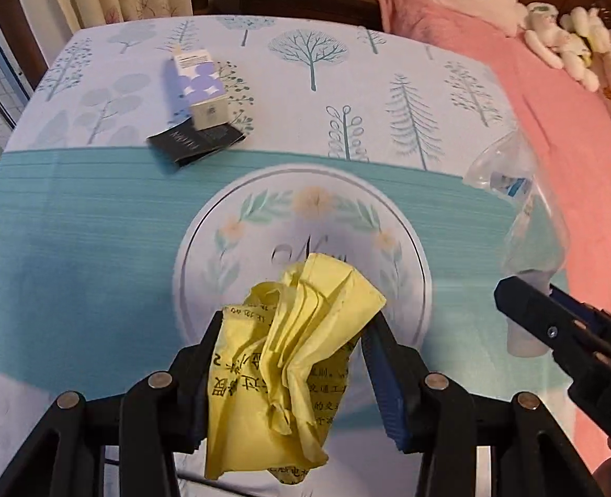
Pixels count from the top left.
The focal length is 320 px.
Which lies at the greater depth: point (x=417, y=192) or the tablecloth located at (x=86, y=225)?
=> point (x=417, y=192)
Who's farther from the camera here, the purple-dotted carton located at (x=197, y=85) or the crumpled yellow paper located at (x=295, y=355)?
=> the purple-dotted carton
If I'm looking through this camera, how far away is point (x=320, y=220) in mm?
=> 261 mm
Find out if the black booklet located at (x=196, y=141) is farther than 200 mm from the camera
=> yep
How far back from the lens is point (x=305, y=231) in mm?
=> 256 mm
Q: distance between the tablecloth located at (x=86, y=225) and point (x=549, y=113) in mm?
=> 989 mm
